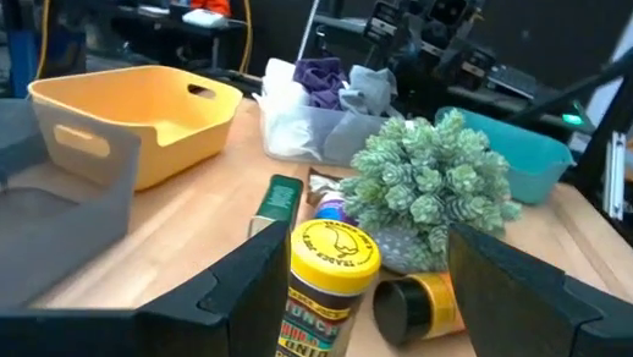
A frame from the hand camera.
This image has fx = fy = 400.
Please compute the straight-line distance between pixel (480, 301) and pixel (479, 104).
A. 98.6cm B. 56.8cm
A
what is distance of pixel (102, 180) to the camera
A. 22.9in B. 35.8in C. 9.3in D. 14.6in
D
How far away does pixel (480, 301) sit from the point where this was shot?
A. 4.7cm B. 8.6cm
B
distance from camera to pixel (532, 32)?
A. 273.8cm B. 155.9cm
A
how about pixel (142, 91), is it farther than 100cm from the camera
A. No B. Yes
A
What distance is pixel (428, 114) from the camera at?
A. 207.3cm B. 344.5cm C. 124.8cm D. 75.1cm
D
